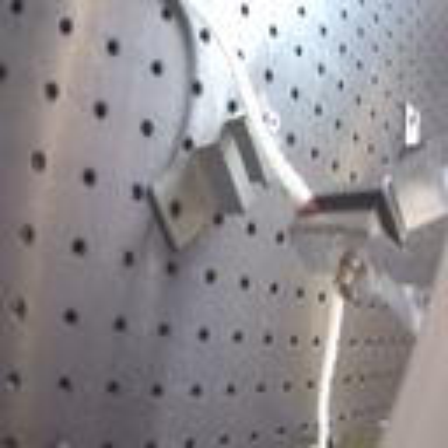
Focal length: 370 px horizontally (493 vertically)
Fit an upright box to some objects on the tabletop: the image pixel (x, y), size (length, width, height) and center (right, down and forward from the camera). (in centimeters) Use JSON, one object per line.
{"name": "gray metal bracket", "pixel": [218, 176], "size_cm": [5.3, 3.0, 2.8], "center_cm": [-0.7, -1.5, 18.4]}

